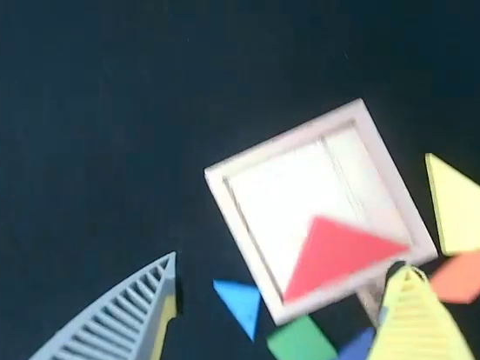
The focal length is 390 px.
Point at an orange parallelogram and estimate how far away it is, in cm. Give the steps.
Location: (463, 279)
Endpoints: (458, 253), (458, 303)
Size in the image = 303 - 253 = 50 px
Physical size ≈ 3.4 cm
Depth = focal length * physical size / size in the image = 390 * 3.4 / 50 = 26.5 cm
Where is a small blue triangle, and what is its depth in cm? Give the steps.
Location: (240, 304)
Endpoints: (230, 312), (259, 291)
Size in the image = sqrt((259 - 230)^2 + (312 - 291)^2) = 36 px
Physical size ≈ 2.5 cm
Depth = focal length * physical size / size in the image = 390 * 2.5 / 36 = 27.1 cm
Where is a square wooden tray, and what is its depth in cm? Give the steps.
Location: (275, 188)
Endpoints: (281, 133), (374, 323)
Size in the image = sqrt((374 - 281)^2 + (323 - 133)^2) = 212 px
Physical size ≈ 14.7 cm
Depth = focal length * physical size / size in the image = 390 * 14.7 / 212 = 27.0 cm
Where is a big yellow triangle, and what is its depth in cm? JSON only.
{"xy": [456, 204], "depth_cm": 27.5}
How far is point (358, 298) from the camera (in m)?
0.280
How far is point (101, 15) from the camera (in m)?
0.298
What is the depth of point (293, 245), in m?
0.282
